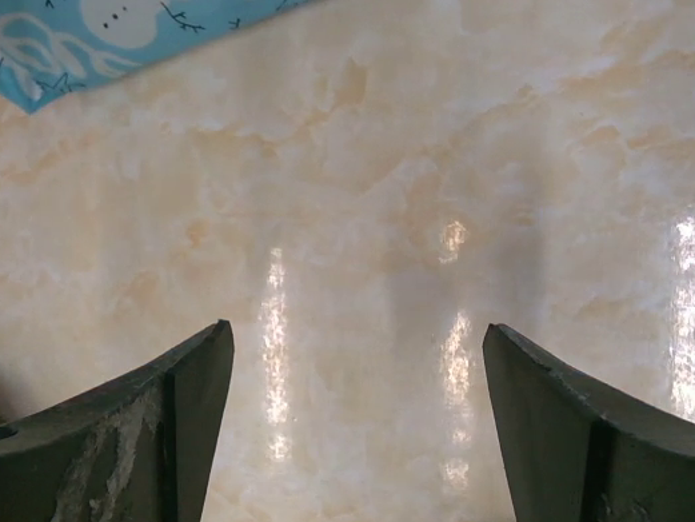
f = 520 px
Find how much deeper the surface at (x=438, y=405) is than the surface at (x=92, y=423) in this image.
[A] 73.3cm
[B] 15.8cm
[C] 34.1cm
[B]

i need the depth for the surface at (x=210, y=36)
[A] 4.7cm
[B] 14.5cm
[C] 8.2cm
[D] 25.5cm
[D]

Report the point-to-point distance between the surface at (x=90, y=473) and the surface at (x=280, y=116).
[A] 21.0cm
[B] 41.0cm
[A]

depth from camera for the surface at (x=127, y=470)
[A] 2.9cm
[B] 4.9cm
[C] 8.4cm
[C]

